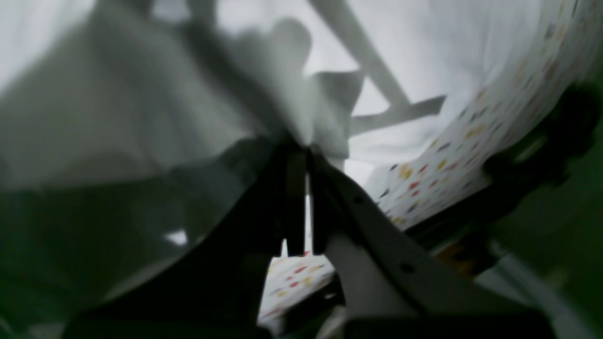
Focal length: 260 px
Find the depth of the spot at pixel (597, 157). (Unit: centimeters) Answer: The camera is 37.5 centimeters from the spot at pixel (597, 157).
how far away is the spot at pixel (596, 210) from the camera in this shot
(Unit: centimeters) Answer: The spot at pixel (596, 210) sits about 41.0 centimeters away.
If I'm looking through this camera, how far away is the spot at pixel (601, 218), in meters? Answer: 0.409 meters or so.
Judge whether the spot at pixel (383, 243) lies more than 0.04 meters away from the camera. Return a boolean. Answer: true
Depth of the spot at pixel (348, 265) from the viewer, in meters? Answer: Depth: 0.076 meters.
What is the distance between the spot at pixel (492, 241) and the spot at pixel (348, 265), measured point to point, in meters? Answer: 0.712 meters or so.
